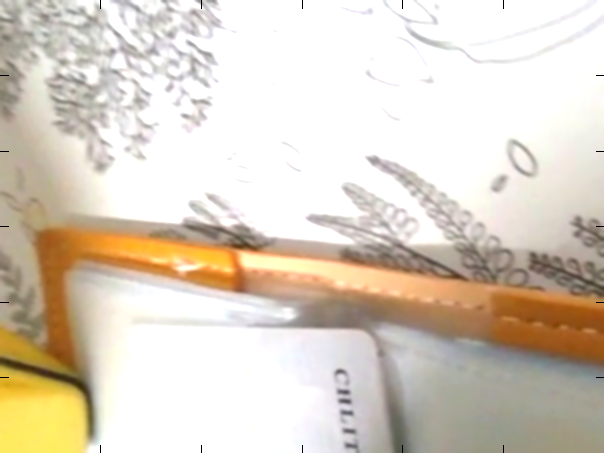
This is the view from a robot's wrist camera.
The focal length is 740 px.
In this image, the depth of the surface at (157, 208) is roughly 12.8 cm.
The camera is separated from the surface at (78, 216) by 14.4 cm.
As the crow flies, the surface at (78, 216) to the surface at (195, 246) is 3.5 cm.
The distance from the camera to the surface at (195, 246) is 12.1 cm.
